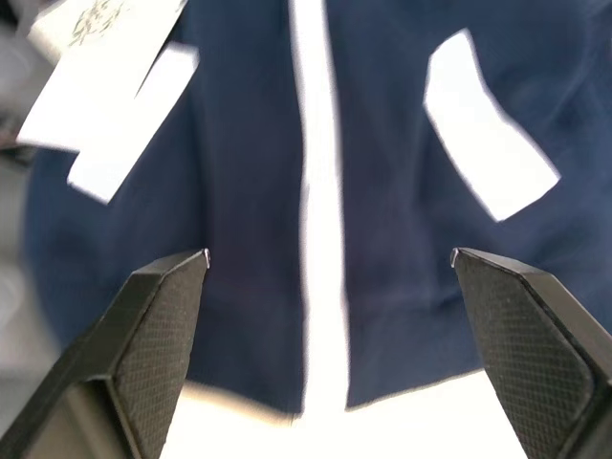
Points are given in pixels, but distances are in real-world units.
[INFO] the point at (477, 284) to the point at (510, 320) straight line: 1.6 centimetres
[INFO] the point at (142, 301) distance from lens: 6.8 centimetres
[INFO] point-to-point distance the point at (382, 362)–the point at (531, 322): 8.3 centimetres
[INFO] depth at the point at (231, 400): 14.2 centimetres
[INFO] greater camera distance (the point at (531, 322), the point at (474, 319)): The point at (474, 319)
[INFO] closer one (the point at (477, 284), the point at (382, 362)): The point at (477, 284)
[INFO] depth reading for the point at (510, 320): 7.7 centimetres
[INFO] measured distance the point at (142, 301) to the point at (474, 319): 7.7 centimetres
